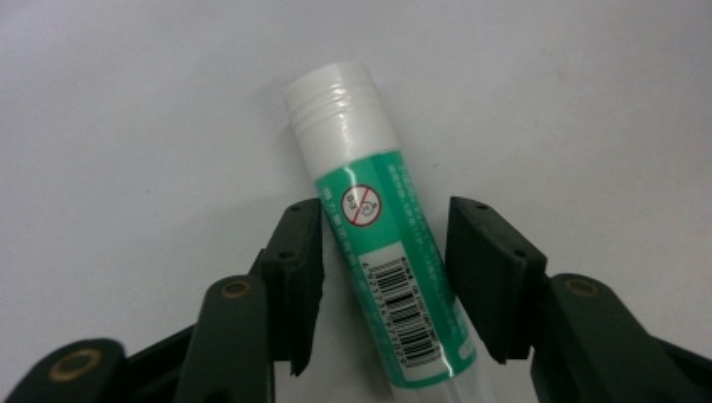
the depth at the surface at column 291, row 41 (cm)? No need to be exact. 12 cm
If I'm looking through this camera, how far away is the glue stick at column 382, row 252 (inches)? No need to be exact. 3 in
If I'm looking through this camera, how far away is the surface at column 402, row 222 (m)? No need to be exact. 0.09 m
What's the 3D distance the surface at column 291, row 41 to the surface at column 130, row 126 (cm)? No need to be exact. 6 cm
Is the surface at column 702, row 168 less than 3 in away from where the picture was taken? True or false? False
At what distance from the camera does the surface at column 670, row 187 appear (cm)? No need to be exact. 12 cm
